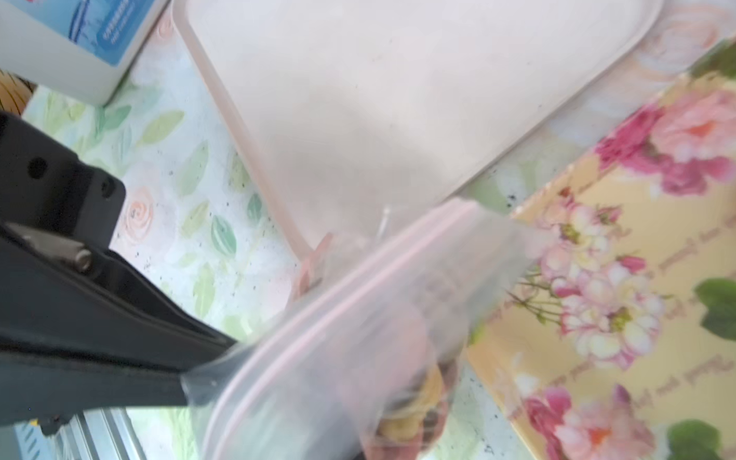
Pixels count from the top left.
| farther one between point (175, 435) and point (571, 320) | point (175, 435) |
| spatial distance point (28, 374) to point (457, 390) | 165 mm |
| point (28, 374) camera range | 67 mm |
